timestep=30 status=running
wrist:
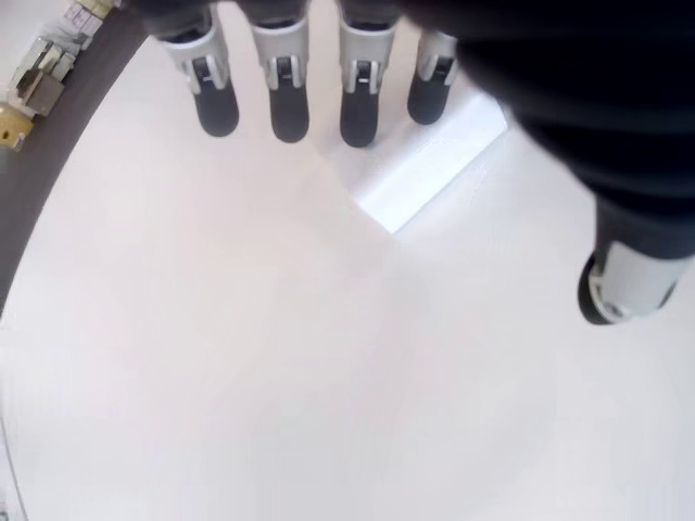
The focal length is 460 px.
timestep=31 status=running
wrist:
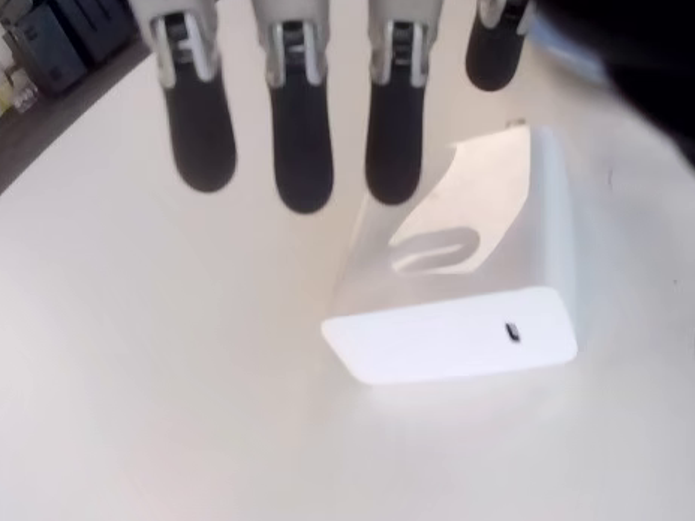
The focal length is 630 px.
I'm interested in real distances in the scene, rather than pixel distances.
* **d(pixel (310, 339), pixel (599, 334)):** 3.6 in
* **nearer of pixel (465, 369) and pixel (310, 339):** pixel (465, 369)
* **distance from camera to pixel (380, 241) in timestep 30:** 6.9 in
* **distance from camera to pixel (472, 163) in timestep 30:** 6.5 in
